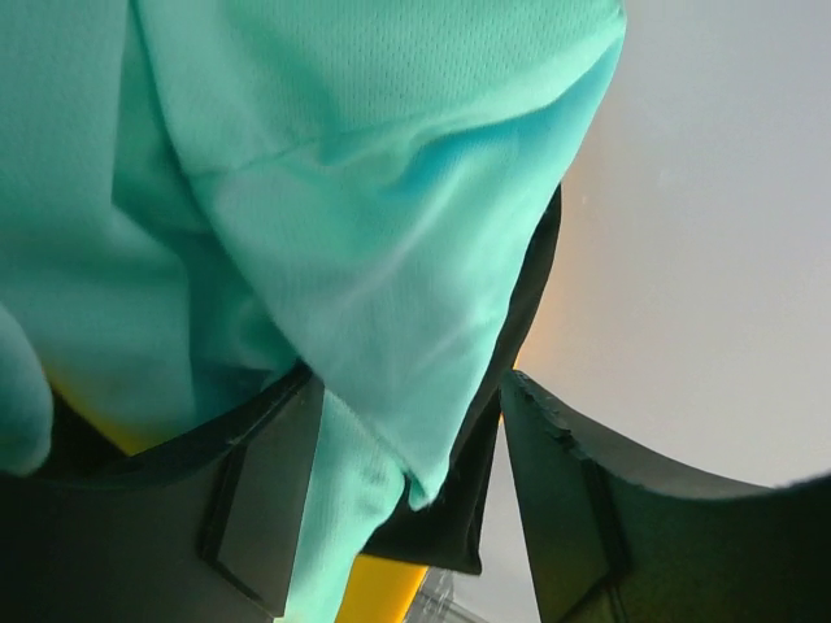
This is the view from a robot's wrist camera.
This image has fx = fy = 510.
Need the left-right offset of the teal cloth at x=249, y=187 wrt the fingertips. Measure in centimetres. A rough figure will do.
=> Around 3 cm left.
